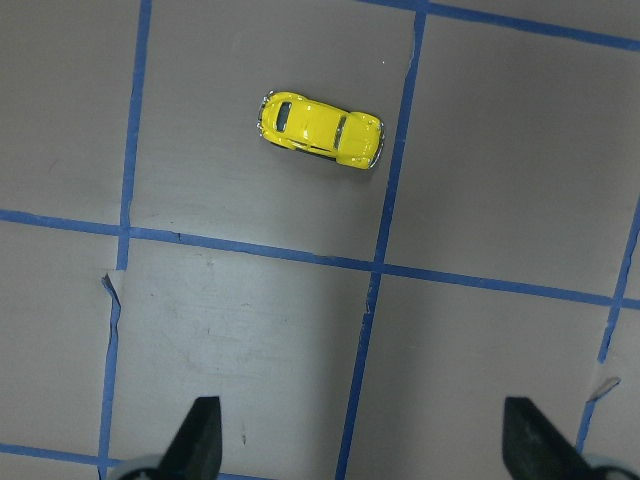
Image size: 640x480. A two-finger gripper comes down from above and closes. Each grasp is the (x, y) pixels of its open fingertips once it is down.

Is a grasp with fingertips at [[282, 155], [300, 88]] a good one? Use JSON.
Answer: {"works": true}

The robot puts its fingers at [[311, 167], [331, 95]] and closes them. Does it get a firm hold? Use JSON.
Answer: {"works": true}

